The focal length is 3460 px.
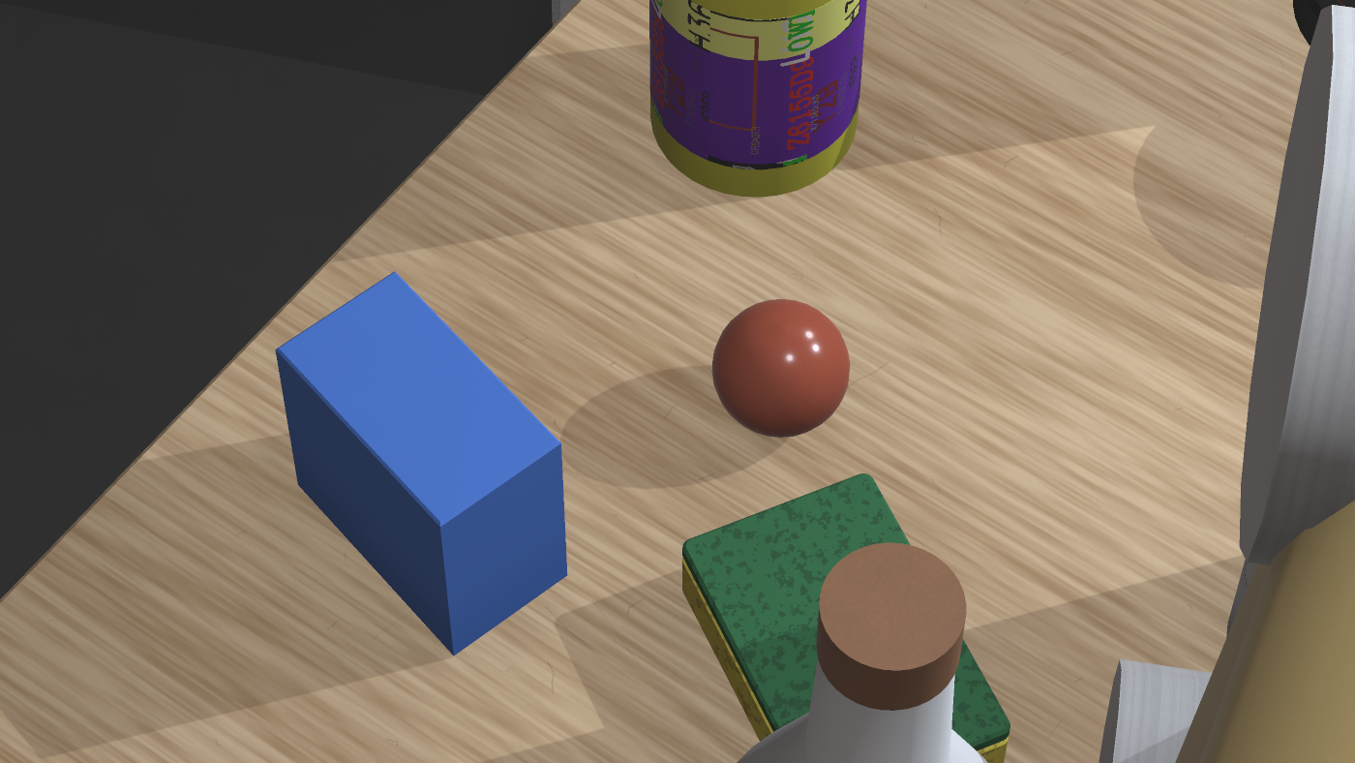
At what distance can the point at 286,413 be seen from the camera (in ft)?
3.41

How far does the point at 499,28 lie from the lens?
7.256 ft

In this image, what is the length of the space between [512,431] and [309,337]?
0.07m

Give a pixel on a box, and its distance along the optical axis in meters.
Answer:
(425, 461), 0.990 meters

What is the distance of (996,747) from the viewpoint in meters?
1.00

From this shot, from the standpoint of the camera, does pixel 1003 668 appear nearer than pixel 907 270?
Yes

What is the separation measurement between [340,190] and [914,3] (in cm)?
100.0

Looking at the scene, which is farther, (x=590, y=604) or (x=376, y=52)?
(x=376, y=52)

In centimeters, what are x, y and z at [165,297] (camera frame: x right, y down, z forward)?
(-30.9, -5.1, 209.5)

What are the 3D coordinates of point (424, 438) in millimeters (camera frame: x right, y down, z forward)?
(-73, 16, 994)

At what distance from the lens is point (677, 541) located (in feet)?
3.49

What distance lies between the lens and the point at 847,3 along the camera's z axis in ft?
3.53

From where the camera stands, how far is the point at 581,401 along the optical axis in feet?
3.59

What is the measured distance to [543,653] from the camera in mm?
1043

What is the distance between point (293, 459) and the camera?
41.82 inches

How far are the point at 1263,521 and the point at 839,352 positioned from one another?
0.61 meters

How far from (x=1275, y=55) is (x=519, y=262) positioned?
0.27 m

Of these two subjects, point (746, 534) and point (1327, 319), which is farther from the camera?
point (746, 534)
